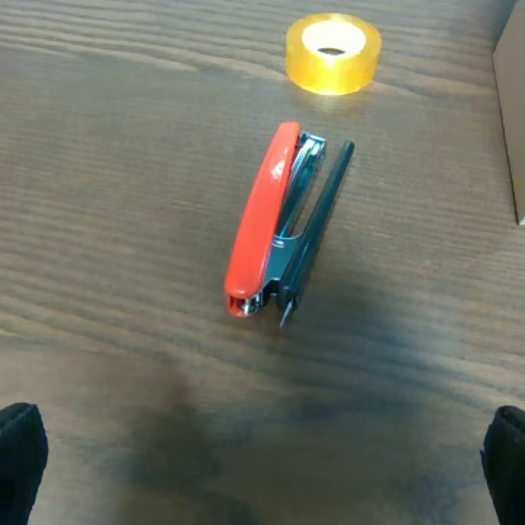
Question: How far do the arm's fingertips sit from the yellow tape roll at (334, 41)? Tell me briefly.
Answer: roughly 253 millimetres

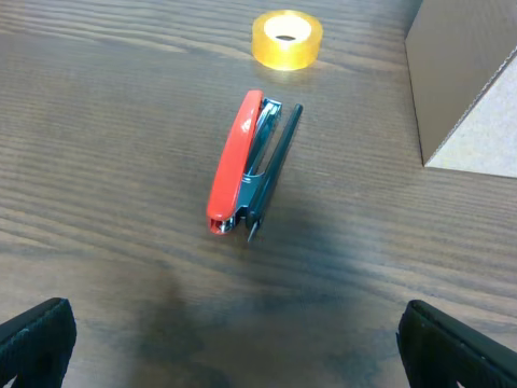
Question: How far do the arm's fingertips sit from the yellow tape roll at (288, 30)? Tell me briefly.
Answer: roughly 256 millimetres

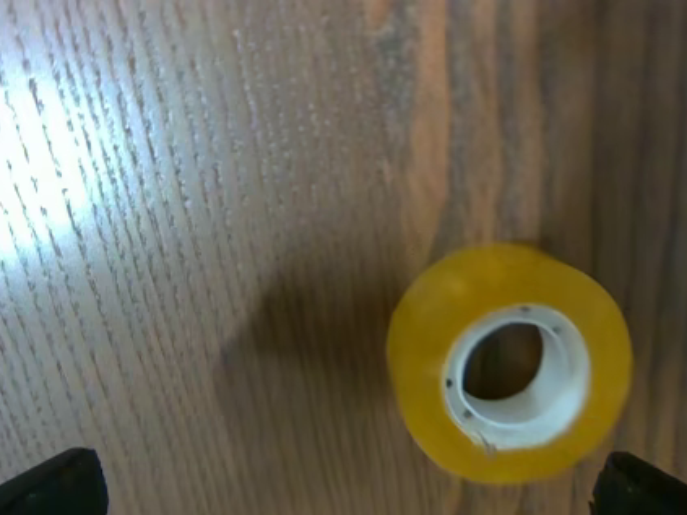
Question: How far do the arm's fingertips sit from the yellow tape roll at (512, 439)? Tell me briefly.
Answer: roughly 49 millimetres

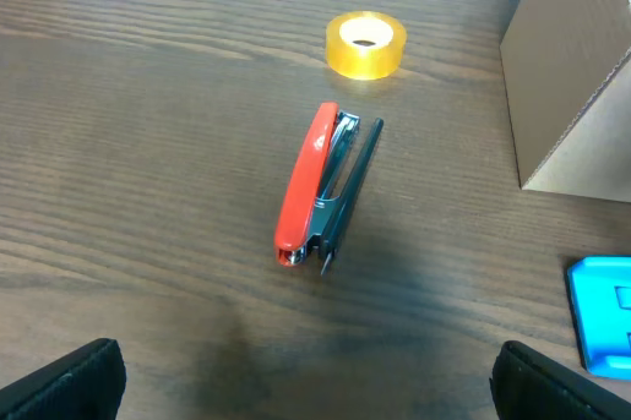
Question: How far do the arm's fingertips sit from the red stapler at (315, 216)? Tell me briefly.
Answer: roughly 108 millimetres

